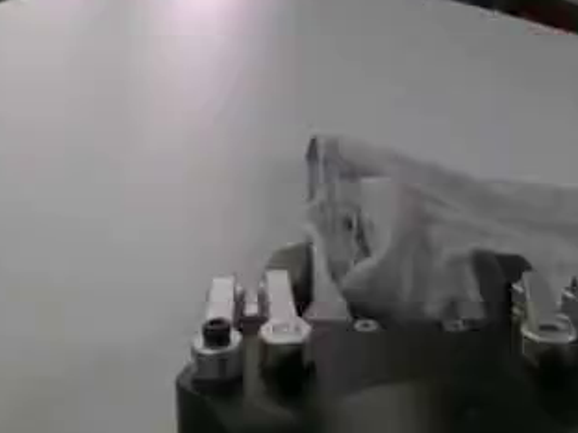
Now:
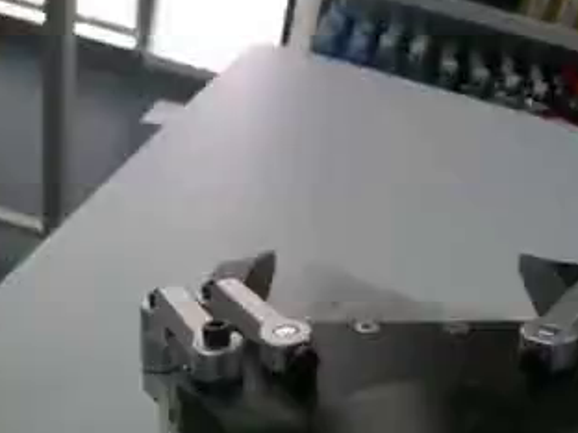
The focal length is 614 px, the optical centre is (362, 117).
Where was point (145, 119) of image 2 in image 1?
hidden
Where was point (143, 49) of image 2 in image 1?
hidden
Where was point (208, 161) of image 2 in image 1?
[133, 5]
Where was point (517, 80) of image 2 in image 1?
hidden
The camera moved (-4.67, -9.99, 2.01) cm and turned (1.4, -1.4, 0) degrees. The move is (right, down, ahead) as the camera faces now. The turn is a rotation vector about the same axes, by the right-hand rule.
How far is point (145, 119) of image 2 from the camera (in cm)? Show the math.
Match in image 1: hidden, so can't triangulate
Estimated depth: about 197.2 cm
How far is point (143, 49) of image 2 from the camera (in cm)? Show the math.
Match in image 1: hidden, so can't triangulate
Estimated depth: about 216.5 cm
